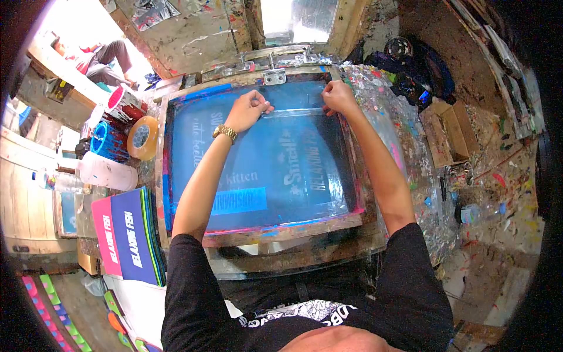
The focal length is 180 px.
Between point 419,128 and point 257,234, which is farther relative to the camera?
point 419,128

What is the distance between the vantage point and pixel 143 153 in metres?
0.426

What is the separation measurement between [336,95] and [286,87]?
0.575ft

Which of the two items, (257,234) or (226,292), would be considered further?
(226,292)

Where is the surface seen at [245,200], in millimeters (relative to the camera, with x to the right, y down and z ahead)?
(-75, 64, 442)

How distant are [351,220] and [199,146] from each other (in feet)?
1.449

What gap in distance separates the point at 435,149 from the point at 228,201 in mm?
653

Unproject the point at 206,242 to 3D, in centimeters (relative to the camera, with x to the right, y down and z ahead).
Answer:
(-16.3, 16.2, 38.6)

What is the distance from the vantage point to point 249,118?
385 mm

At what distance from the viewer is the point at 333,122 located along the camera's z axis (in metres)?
0.469

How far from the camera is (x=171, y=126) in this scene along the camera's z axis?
0.480 metres

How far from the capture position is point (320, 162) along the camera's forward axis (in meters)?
0.453

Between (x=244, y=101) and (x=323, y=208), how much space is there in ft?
1.053

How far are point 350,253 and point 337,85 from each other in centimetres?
42.2

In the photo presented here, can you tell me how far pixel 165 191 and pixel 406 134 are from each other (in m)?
0.739

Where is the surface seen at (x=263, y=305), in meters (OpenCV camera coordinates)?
(-0.033, 0.367, 0.409)

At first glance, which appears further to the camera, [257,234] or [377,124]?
[377,124]

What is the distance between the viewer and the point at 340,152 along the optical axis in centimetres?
45.6

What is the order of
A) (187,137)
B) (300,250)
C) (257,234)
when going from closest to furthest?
(257,234) → (300,250) → (187,137)

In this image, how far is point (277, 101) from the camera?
1.596 feet

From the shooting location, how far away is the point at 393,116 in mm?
466

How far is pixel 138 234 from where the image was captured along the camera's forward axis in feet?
1.304

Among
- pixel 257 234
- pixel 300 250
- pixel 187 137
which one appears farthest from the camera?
pixel 187 137
